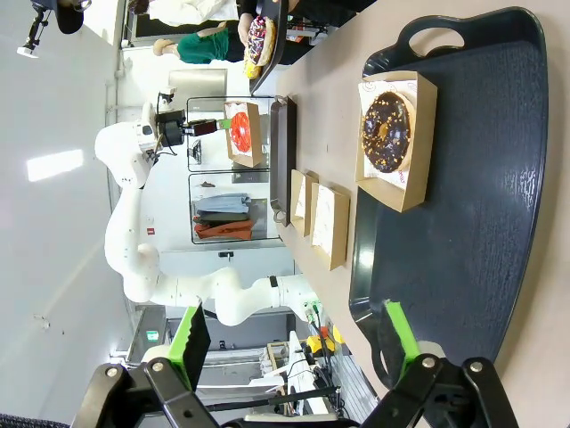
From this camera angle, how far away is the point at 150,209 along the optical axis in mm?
4228

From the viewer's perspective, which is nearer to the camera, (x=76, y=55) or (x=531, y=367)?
(x=531, y=367)

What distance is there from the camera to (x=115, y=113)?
3.78 metres

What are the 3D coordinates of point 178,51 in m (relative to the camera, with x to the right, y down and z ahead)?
(-0.988, -1.517, 2.498)

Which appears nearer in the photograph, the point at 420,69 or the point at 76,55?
the point at 420,69

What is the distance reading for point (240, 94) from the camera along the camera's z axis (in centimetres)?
413.1

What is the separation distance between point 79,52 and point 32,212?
1.77 m

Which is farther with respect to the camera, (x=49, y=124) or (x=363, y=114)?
(x=49, y=124)

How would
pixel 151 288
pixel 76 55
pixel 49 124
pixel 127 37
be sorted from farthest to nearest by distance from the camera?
pixel 127 37, pixel 76 55, pixel 49 124, pixel 151 288

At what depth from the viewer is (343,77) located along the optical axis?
0.53 meters

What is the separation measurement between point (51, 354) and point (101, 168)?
90.87 inches

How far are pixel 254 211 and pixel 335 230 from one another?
4.02 m

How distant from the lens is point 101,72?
3165 mm

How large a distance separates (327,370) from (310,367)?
0.12 metres

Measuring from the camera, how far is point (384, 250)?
1.389 feet

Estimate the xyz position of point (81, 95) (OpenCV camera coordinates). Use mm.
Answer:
(-2190, -1322, 2736)

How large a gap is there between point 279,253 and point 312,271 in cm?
391.1

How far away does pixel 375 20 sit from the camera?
0.40m

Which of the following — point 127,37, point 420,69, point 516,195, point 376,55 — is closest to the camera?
point 516,195

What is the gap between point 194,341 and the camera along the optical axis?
115 millimetres

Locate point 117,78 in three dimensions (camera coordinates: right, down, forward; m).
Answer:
(-2.382, -1.970, 3.736)

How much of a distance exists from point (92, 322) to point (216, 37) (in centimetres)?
316.3

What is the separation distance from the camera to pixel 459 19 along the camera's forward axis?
0.696ft
